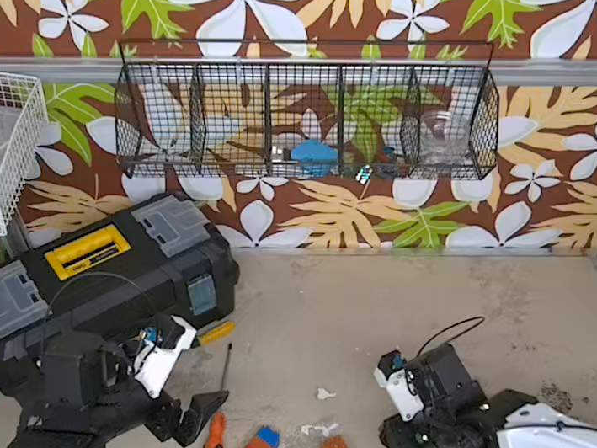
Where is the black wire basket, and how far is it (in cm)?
(348, 110), 98.7 cm
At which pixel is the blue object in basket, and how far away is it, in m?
(316, 157), 0.961 m
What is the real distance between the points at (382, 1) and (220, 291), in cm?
50.3
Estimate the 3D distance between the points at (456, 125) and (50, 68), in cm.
64.2
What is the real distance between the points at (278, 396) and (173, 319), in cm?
35.6
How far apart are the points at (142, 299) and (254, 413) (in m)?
0.257
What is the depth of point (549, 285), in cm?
120.1
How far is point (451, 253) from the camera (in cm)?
125.1
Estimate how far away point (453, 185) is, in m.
1.154
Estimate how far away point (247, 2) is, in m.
0.886
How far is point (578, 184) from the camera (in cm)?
114.9
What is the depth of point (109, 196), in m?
1.176
